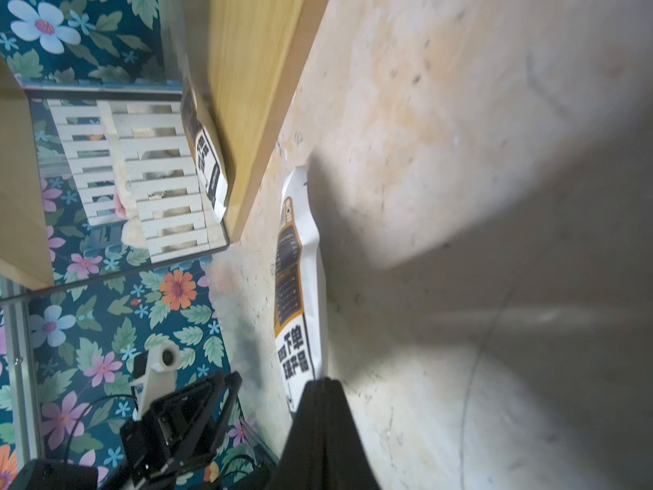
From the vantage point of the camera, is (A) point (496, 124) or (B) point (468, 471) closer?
(A) point (496, 124)

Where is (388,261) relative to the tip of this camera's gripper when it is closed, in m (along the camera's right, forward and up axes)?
(0.028, 0.014, 0.043)

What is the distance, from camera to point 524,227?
0.223 feet

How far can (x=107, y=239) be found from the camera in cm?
70.8

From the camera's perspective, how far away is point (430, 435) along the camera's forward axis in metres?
0.114

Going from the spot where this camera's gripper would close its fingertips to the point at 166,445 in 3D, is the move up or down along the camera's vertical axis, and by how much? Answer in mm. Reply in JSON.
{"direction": "down", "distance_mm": 140}

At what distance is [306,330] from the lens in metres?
0.102

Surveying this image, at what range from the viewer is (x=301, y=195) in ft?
0.415

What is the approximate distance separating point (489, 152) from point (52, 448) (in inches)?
35.83

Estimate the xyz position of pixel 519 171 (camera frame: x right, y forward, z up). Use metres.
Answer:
(0.045, 0.066, 0.016)

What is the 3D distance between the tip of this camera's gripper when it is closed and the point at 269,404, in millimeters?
311

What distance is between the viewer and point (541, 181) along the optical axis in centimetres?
6.3

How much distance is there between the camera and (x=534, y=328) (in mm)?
72

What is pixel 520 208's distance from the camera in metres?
0.068

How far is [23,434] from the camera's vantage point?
1.772 feet

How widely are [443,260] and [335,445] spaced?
5.8cm

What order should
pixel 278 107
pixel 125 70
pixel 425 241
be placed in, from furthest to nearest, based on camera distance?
pixel 125 70 > pixel 278 107 > pixel 425 241

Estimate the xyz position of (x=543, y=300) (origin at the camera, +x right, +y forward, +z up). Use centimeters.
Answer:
(5.2, 6.9, -1.3)

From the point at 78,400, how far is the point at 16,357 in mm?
149

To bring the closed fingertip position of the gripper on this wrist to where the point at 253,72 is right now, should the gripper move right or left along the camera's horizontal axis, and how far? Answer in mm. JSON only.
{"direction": "left", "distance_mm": 39}

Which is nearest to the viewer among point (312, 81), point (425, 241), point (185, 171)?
point (425, 241)

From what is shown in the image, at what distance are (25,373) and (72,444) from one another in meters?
0.174

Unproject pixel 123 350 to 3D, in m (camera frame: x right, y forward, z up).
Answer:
(-0.507, 0.666, -0.244)

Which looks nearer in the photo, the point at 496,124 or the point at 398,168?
the point at 496,124

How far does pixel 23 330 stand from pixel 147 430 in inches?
22.22

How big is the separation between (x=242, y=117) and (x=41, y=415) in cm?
80.1
